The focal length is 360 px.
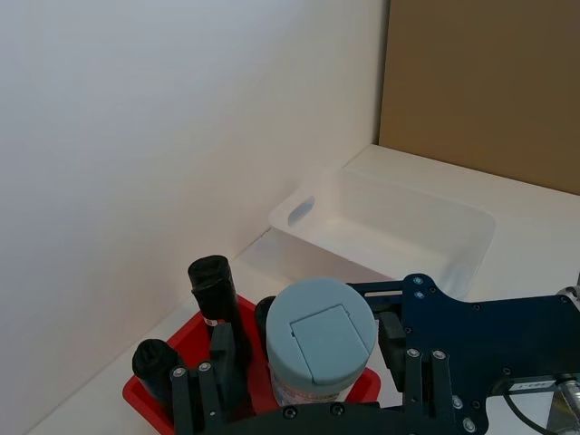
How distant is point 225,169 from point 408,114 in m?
0.481

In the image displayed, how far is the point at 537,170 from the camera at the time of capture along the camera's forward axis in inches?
28.42

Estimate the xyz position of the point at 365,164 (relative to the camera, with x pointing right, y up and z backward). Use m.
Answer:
(0.177, 0.115, -0.857)

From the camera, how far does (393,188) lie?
59.8 cm

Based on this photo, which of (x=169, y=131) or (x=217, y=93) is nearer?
(x=169, y=131)

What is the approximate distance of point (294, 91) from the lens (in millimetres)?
629

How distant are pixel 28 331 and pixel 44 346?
0.033 m

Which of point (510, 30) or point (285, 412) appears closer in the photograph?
point (285, 412)

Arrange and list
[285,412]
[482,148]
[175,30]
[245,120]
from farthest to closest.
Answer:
[482,148] > [245,120] > [175,30] > [285,412]

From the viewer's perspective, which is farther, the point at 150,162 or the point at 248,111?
the point at 248,111

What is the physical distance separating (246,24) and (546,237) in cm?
61.1

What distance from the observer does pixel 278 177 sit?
0.676 meters

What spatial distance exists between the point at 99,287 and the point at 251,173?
28.9 cm

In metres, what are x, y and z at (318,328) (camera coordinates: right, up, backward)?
(0.012, -0.052, -0.160)

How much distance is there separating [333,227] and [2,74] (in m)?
0.530

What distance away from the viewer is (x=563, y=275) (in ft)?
1.827

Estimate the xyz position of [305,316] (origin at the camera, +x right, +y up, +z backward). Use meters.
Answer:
(0.006, -0.048, -0.164)

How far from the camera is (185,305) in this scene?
1.921ft

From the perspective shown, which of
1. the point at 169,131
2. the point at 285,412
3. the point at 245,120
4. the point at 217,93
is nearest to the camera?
the point at 285,412

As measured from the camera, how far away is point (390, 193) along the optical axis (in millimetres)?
609

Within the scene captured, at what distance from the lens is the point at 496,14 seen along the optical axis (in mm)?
630

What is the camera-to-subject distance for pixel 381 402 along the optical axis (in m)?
0.435

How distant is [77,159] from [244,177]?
266mm
